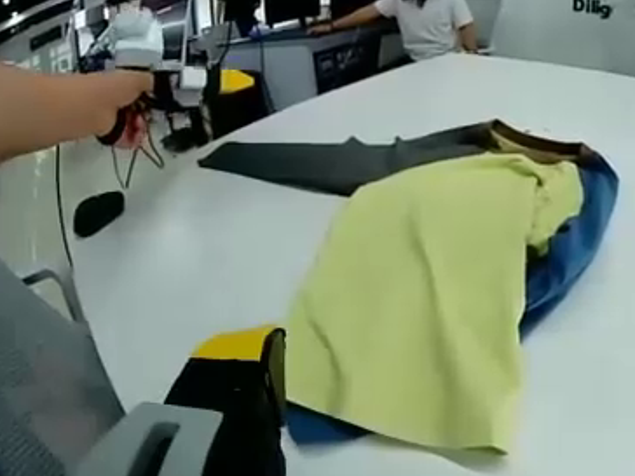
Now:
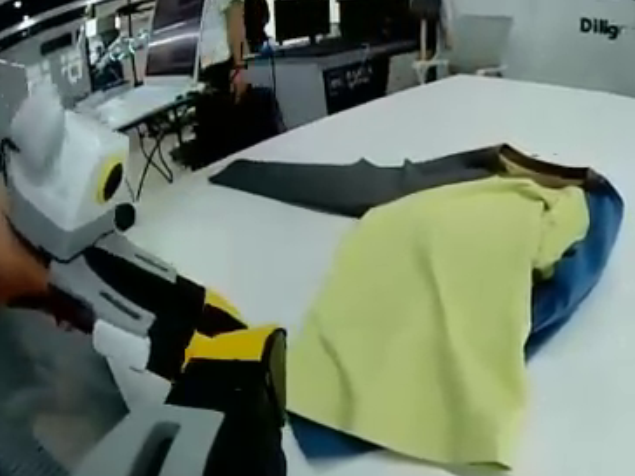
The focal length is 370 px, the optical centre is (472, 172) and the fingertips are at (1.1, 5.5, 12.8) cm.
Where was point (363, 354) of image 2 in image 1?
[354, 335]
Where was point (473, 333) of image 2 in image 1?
[467, 312]
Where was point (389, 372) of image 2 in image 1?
[381, 353]
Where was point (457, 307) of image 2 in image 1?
[451, 285]
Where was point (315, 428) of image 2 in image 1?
[306, 414]
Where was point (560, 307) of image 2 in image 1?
[555, 284]
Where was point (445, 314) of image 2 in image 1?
[438, 293]
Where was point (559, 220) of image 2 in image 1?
[552, 196]
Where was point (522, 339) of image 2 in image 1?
[517, 317]
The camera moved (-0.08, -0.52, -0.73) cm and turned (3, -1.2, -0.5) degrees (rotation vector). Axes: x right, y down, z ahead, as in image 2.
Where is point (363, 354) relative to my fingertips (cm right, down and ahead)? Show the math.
Match in image 1: (354, 335)
Lens distortion: too large to triangulate
Estimated depth ~ 21.7 cm
Right of the camera ~ -7.2 cm
Down from the camera ~ 12.2 cm
Offset = (right, down, depth) - fingertips = (-7.2, 12.2, 21.7) - (1.1, 5.5, 12.8) = (-8.3, 6.7, 8.9) cm
Between the fingers? no
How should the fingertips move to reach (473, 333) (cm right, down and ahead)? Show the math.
Match in image 1: (467, 312)
Lens distortion: small
Corrected for the turn = (467, 312) rotated by (-3, 1.2, 0.5) degrees = (473, 335)
Shift in y = 335 - 333 = 2 px, too small to triangulate
Estimated depth ~ 23.2 cm
Right of the camera ~ 0.1 cm
Down from the camera ~ 10.9 cm
Offset = (right, down, depth) - fingertips = (0.1, 10.9, 23.2) - (1.1, 5.5, 12.8) = (-1.0, 5.4, 10.4) cm
Between the fingers? no
